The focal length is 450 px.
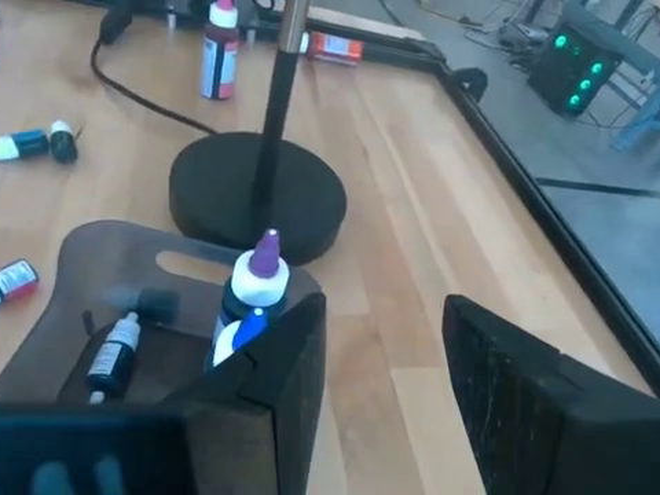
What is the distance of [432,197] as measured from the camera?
19.02 inches

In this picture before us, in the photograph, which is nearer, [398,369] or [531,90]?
[398,369]

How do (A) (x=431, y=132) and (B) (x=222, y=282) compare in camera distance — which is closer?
(B) (x=222, y=282)

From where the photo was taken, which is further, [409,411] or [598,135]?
[598,135]

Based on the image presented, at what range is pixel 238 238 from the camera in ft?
1.096

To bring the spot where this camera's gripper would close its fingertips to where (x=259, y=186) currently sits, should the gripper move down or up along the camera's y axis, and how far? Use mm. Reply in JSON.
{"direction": "up", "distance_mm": 69}

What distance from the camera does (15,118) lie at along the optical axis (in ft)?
1.298

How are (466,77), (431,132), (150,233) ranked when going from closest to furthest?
(150,233) < (431,132) < (466,77)

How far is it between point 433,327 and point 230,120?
0.994 ft

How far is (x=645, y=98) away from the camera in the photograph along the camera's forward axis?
2.712 metres

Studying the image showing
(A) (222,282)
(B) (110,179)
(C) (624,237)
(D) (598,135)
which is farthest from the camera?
(D) (598,135)

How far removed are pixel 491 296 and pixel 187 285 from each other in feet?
0.860

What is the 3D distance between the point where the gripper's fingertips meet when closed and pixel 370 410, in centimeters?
20.5

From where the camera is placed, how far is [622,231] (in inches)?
87.47

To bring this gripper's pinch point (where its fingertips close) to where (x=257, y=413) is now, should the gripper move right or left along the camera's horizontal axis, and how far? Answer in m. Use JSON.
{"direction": "left", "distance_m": 0.022}

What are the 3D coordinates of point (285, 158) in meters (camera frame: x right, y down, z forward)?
(-0.041, -0.081, 0.414)

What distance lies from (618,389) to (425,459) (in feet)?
0.809

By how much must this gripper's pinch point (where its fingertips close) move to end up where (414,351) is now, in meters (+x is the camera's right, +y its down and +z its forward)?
(0.050, 0.059, 0.226)

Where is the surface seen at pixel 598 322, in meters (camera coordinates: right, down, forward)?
(0.251, 0.070, 0.411)

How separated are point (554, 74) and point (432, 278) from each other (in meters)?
3.281

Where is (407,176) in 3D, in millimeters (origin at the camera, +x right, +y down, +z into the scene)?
(87, -79, 499)

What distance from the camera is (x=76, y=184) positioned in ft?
1.184

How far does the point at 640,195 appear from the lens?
2.546 m

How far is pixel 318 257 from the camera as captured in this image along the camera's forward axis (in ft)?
1.231

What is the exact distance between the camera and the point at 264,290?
0.217 meters

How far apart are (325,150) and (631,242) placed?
225.7 centimetres

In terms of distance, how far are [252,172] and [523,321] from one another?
26.7cm
